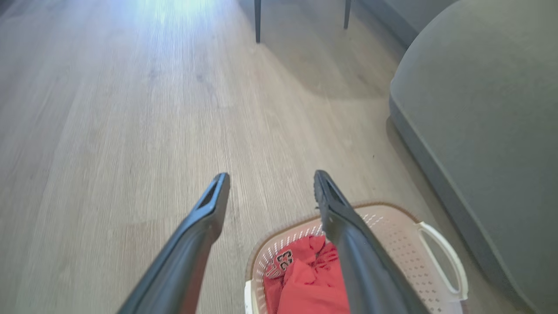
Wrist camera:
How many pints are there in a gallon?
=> 8 pints
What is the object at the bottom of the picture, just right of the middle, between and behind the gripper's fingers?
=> It is a laundry-style basket with holes in its sides.
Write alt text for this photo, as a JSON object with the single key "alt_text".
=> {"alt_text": "Two dark gripper fingers over a pale basket holding red fabric, on a wood-look floor beside grey furniture."}
30 inches: is the basket at <392, 226> farther than that from the camera? Yes or no?
=> no
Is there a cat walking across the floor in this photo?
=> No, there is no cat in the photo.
